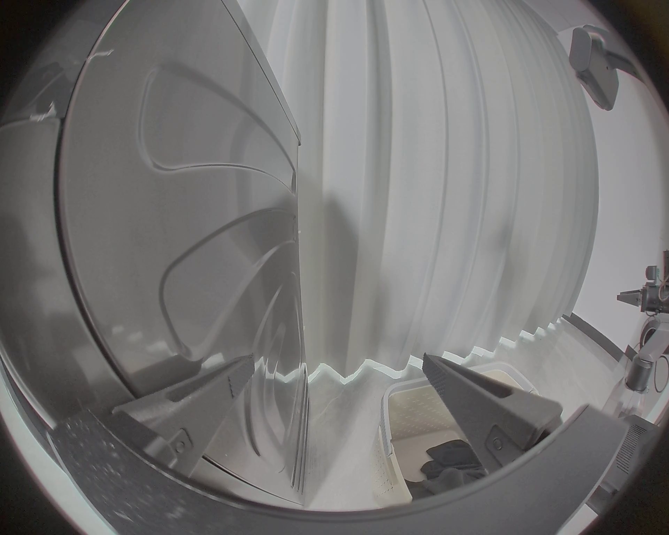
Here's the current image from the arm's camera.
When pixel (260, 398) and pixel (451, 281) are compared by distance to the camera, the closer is pixel (260, 398).
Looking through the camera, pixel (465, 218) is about 524 millimetres away.
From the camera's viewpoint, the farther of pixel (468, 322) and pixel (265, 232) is pixel (468, 322).
